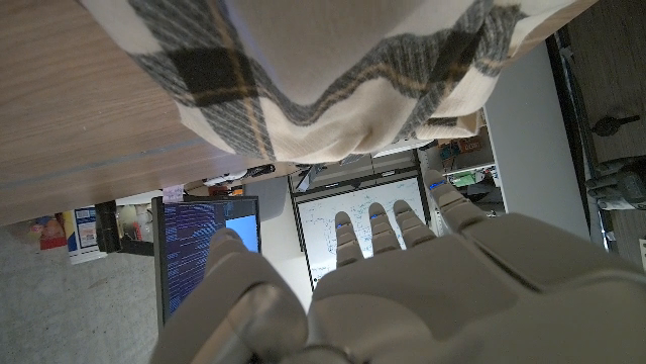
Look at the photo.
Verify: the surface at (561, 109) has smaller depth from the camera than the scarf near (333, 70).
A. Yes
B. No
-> B. No
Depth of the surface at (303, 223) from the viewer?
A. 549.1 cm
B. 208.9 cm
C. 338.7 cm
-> B. 208.9 cm
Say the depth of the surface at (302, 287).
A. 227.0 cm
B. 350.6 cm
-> A. 227.0 cm
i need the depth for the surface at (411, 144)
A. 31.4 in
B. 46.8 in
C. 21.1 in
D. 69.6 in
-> C. 21.1 in
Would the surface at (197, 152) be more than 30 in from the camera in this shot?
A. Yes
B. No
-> B. No
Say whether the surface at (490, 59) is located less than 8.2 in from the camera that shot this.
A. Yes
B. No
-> A. Yes
